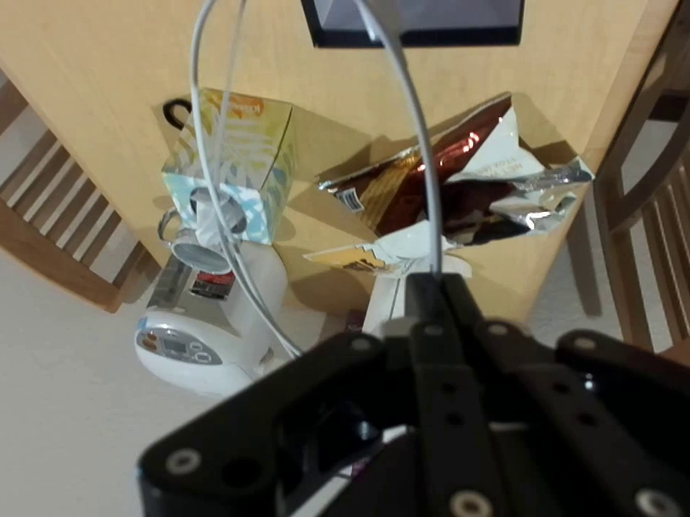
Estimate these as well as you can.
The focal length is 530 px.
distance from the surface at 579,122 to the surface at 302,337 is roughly 75.1 cm
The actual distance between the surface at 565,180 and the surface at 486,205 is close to 11.9 cm.
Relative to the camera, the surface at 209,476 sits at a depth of 8.3 cm.
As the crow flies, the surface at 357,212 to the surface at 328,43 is 30.1 cm.
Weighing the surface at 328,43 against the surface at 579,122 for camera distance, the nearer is the surface at 328,43.
